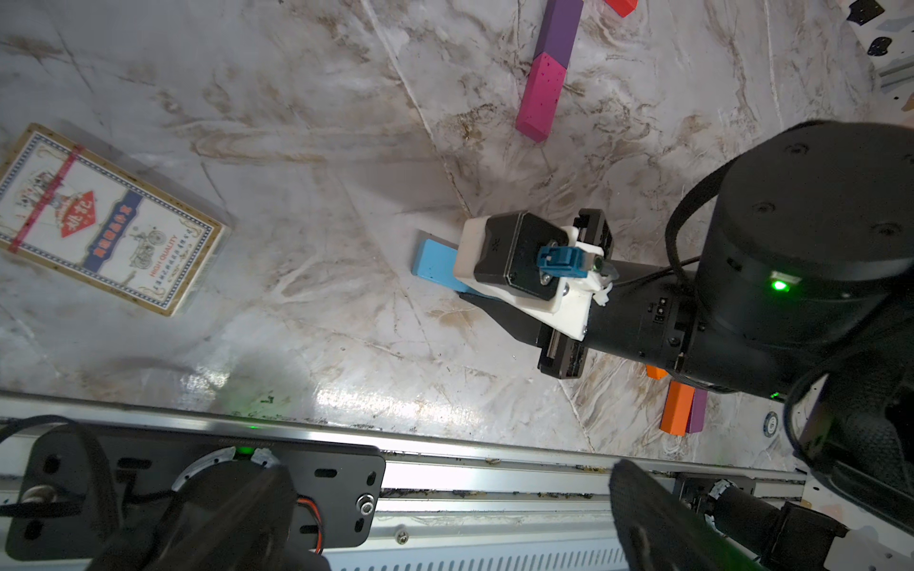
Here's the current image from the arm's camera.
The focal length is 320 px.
the purple block at (547, 42) side relative to gripper (left/right) ... right
fingertip-to-pink block at (547, 72) distance ... 0.308 metres
the purple block at (547, 42) offset above or below gripper aim (wrist camera) ... 0.146 metres up
end effector to the purple block at (547, 42) axial ... 0.278 metres
